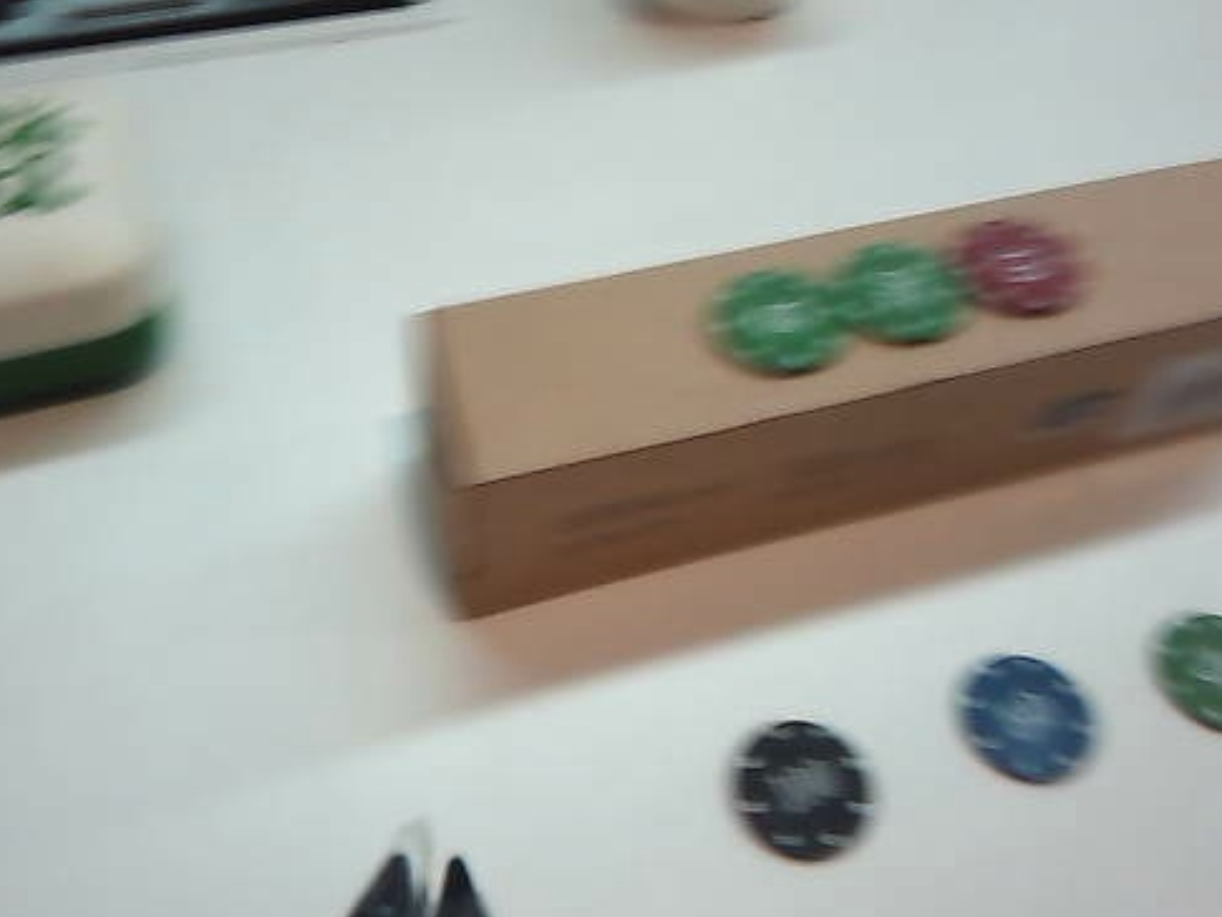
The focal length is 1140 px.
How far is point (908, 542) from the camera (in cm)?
36.6
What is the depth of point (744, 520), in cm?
34.8
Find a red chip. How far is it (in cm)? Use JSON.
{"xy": [1021, 263], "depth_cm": 34.4}
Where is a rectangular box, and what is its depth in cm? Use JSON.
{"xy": [840, 432], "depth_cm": 32.6}
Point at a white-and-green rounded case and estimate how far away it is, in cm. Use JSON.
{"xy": [3, 263], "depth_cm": 34.3}
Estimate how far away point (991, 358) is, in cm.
32.5
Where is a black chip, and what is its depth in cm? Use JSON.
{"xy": [802, 787], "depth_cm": 31.7}
